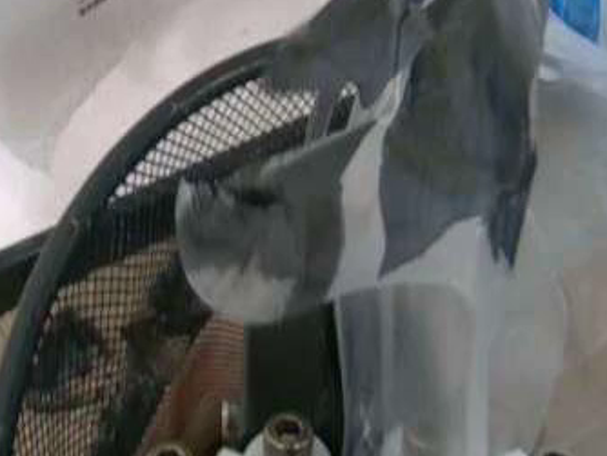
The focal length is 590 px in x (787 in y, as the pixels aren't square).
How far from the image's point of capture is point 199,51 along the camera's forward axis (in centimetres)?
37.4

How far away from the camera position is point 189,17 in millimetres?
339

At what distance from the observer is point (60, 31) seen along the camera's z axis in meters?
0.24

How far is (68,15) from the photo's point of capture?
0.24m

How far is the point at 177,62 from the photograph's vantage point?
37.0 cm

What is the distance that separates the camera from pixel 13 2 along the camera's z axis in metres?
0.22
